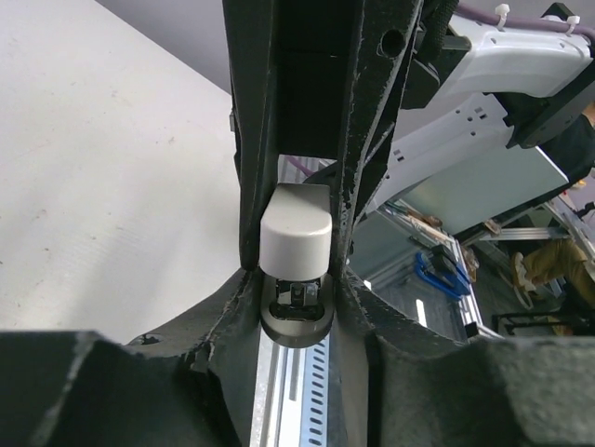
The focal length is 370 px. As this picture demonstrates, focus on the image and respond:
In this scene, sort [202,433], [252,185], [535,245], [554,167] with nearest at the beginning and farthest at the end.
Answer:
1. [202,433]
2. [252,185]
3. [554,167]
4. [535,245]

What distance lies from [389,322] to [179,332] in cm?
4.7

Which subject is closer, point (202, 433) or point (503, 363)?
point (503, 363)

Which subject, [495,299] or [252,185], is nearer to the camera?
[252,185]

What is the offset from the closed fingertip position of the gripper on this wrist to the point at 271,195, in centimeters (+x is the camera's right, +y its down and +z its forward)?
(-1.0, -3.0, -1.0)

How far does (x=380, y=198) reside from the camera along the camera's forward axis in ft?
1.54

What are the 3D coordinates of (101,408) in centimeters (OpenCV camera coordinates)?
(-1.9, 1.7, 3.4)

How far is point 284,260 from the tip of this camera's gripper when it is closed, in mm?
45

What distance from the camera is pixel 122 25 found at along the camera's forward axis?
1.913ft

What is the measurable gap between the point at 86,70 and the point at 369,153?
499 mm

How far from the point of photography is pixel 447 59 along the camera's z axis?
10.18 inches

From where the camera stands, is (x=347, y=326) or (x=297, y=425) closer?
(x=347, y=326)

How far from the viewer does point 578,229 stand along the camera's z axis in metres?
2.55

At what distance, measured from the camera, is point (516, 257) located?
2.93 m

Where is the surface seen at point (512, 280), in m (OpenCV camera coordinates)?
(1.856, 0.462, 3.123)

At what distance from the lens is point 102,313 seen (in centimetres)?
33.6

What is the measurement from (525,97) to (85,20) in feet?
1.98

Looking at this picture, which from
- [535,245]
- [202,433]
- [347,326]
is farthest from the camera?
[535,245]

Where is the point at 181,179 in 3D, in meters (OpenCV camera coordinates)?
(-0.155, -0.064, 0.486)

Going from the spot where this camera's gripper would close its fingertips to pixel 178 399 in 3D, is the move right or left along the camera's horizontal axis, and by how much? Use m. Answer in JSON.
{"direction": "left", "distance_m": 0.018}

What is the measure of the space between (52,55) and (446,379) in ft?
1.93

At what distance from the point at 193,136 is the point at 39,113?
196 mm

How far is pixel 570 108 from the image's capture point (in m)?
0.38

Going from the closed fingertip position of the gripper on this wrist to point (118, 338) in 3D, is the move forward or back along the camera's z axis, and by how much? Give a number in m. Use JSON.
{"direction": "forward", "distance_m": 0.183}

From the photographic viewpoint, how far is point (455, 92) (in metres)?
0.30

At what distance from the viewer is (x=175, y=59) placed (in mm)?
625

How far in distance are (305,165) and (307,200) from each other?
578 millimetres
